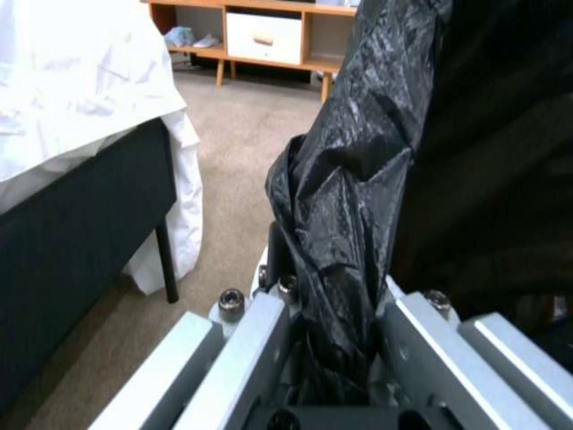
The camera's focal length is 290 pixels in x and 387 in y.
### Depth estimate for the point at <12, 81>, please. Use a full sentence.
Measured from the camera, the point at <12, 81> is 28.8 centimetres away.

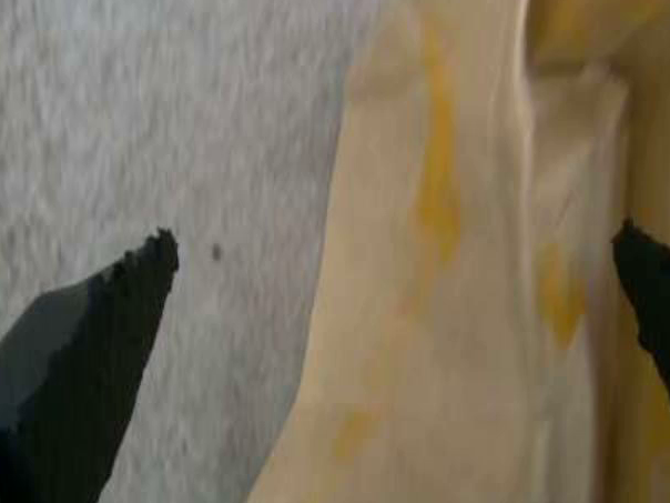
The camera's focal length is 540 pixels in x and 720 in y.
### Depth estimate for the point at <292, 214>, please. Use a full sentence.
Measured from the camera, the point at <292, 214> is 18.2 centimetres away.

